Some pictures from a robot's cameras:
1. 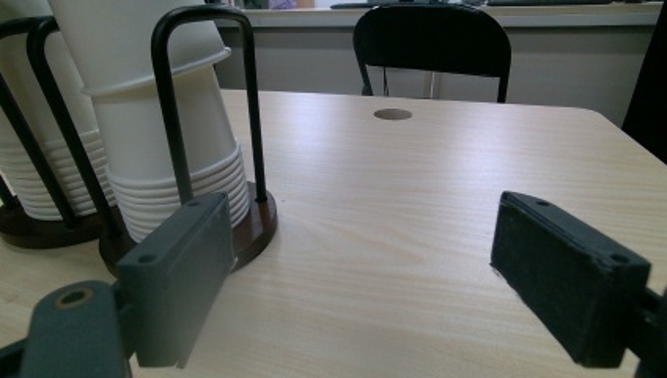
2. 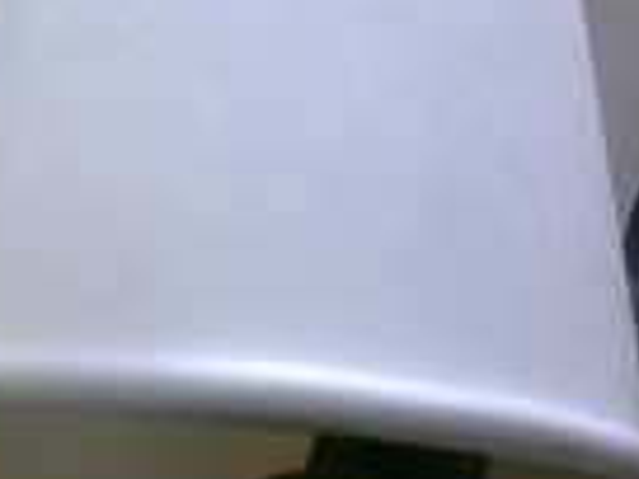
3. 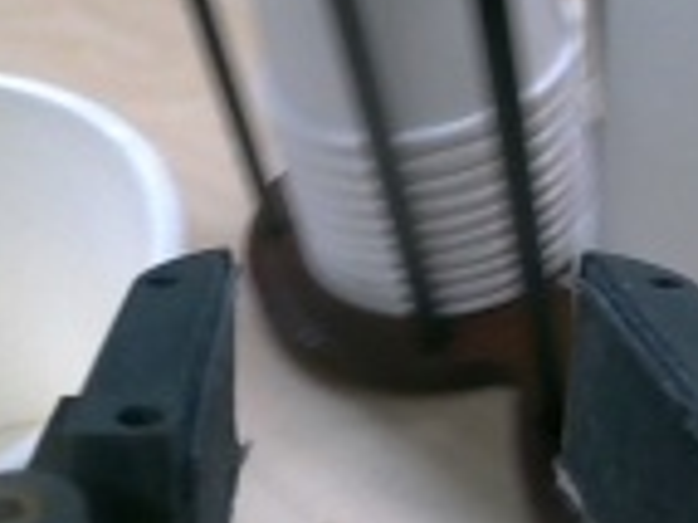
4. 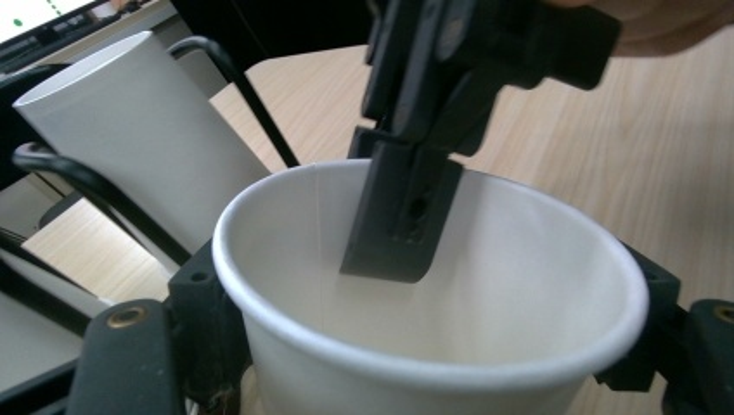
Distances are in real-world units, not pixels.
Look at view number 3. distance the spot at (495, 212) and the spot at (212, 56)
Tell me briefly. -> roughly 8.0 cm
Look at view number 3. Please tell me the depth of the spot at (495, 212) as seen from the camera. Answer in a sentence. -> That's 23.4 cm.
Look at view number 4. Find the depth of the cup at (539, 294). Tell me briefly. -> Estimated at 8.4 cm.
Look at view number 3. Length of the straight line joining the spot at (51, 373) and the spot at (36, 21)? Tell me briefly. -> Looks like 30.9 cm.
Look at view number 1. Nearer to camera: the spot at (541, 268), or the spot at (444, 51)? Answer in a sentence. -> The spot at (541, 268) sits closer.
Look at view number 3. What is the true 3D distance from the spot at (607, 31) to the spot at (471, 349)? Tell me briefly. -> Close to 10.0 cm.
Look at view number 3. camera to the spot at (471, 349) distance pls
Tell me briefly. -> About 24.6 cm from the camera.
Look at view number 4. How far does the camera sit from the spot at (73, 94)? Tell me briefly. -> Roughly 12.3 cm from the viewpoint.
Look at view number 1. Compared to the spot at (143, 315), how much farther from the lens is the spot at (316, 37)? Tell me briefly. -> Something like 148.3 cm.
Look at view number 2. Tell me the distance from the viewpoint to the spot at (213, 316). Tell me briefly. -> Roughly 6.2 cm.
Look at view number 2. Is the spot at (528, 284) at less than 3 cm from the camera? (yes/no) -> No
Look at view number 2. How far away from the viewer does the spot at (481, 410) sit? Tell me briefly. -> About 6.1 cm.
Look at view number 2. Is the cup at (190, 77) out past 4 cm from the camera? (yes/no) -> Yes
